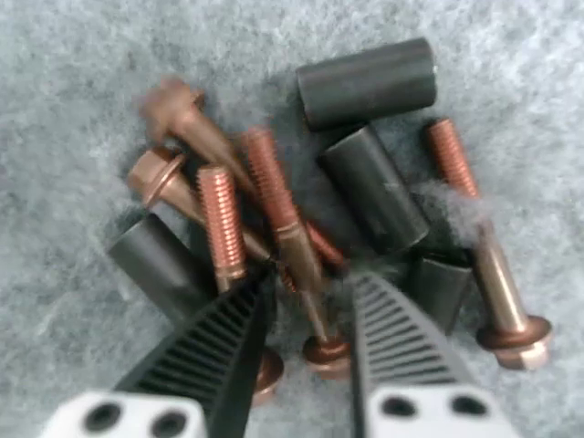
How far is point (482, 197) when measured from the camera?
0.122 meters

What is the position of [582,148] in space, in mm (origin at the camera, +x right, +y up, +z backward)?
(81, 20, -115)

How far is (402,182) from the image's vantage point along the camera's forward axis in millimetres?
118

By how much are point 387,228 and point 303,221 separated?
0.025m

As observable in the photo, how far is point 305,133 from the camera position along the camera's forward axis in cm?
12.1

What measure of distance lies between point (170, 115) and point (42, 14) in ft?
0.147

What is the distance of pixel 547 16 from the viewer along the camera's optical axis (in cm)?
10.7

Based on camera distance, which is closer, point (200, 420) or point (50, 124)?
point (200, 420)

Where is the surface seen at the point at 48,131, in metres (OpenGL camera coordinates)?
(-0.072, 0.026, -0.121)

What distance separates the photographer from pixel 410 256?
129 millimetres

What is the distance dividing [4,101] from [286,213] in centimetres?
8.7

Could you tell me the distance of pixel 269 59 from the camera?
11.6cm

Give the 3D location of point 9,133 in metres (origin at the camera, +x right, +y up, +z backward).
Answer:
(-0.083, 0.025, -0.121)

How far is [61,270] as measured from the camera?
0.134 meters

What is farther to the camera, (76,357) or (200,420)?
(76,357)

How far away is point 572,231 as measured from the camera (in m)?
0.121

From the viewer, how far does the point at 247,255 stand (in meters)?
0.129

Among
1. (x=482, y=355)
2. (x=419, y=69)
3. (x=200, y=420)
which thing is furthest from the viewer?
(x=482, y=355)

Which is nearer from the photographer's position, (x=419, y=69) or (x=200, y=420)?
(x=200, y=420)

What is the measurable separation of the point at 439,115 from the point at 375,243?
4.1 centimetres

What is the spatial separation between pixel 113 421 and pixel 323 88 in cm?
9.0

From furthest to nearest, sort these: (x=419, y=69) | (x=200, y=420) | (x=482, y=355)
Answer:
(x=482, y=355), (x=419, y=69), (x=200, y=420)

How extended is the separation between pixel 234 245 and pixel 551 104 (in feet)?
0.319
